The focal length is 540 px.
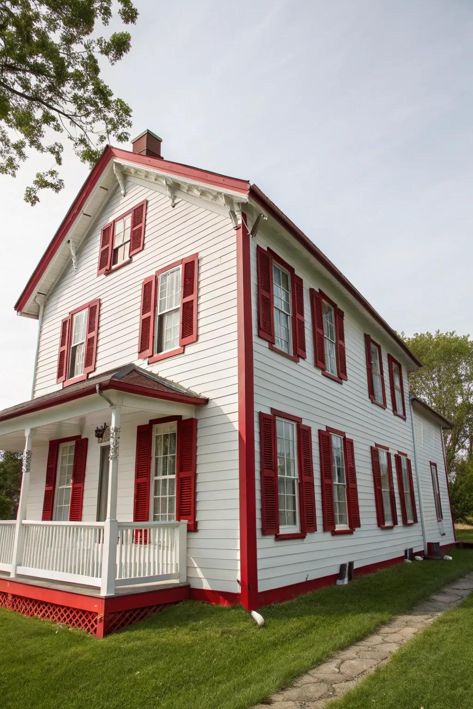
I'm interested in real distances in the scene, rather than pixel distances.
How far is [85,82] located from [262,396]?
241 inches

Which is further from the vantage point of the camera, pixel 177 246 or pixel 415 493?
pixel 415 493

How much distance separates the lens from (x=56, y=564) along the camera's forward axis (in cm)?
823

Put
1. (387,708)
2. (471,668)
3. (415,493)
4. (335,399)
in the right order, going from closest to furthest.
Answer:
(387,708) < (471,668) < (335,399) < (415,493)

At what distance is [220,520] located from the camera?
810 cm

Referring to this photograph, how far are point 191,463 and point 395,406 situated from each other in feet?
31.6

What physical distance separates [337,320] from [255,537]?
21.5 ft

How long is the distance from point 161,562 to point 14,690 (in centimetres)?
297

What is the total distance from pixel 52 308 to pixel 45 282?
0.71m

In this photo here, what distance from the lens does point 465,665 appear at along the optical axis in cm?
551

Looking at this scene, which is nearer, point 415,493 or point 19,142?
point 19,142

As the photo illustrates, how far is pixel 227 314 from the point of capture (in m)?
9.02

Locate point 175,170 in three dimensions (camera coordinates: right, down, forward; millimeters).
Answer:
(-1163, -3523, 10328)

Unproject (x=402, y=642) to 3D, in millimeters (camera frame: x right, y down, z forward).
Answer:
(2024, 3511, 6578)

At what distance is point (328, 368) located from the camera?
474 inches

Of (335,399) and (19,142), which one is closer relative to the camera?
(19,142)

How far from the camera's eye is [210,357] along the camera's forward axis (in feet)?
29.9

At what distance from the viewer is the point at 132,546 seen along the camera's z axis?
25.1 feet

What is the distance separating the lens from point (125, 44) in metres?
9.03

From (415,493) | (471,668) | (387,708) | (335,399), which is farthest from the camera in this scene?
(415,493)

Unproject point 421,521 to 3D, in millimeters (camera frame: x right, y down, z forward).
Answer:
(5741, 5183, 16703)

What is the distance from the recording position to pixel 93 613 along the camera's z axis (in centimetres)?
718

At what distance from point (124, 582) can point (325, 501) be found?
4478mm
